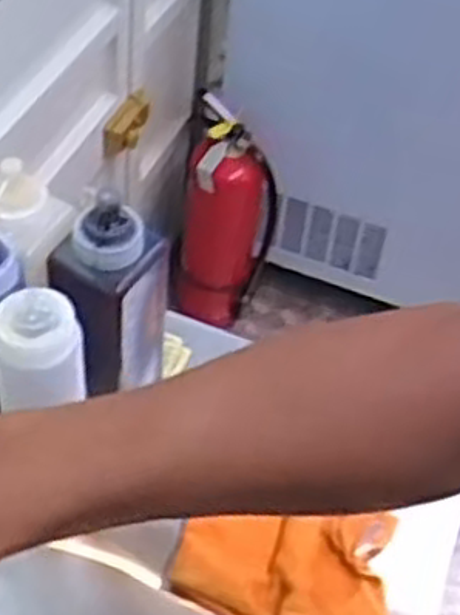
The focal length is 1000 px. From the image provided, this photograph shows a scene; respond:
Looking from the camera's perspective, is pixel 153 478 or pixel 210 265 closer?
pixel 153 478

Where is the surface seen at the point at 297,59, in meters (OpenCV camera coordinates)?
(0.109, -0.397, 1.575)

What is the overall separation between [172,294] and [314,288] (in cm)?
30.2

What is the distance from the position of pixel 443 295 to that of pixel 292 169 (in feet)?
1.26

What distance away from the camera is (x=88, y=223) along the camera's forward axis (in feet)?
2.50

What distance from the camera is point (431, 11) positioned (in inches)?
56.82

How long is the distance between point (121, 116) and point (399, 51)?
0.44 meters

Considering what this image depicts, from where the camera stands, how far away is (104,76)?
58.04 inches

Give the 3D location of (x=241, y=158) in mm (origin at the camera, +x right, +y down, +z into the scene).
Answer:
(20, -253, 1685)

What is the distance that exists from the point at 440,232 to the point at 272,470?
1418 mm

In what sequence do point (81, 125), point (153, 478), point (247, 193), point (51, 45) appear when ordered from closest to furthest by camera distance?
point (153, 478), point (51, 45), point (81, 125), point (247, 193)

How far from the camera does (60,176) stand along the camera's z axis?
1.58m

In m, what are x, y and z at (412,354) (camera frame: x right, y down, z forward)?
(0.075, 0.019, 0.422)

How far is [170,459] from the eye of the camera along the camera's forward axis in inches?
16.29

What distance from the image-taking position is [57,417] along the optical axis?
0.44 m

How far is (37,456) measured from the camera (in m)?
0.42

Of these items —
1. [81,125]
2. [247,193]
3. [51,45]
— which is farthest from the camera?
[247,193]

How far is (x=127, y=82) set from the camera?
151.5 cm

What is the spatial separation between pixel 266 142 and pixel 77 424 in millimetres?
1319

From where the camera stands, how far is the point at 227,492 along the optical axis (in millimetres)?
425

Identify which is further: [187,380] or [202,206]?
[202,206]

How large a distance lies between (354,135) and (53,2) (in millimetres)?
578

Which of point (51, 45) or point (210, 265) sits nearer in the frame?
point (51, 45)
